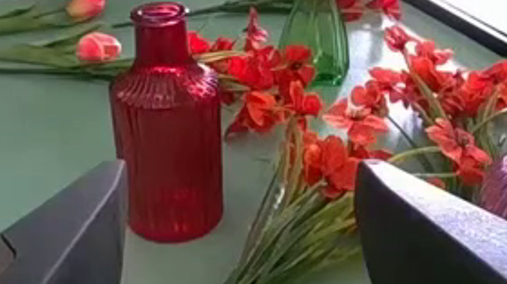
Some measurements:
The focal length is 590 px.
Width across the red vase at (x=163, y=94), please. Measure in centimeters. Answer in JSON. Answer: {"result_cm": 5.5}
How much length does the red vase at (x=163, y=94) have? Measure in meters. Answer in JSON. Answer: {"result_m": 0.126}
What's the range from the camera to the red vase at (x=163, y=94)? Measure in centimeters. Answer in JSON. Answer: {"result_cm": 28.9}
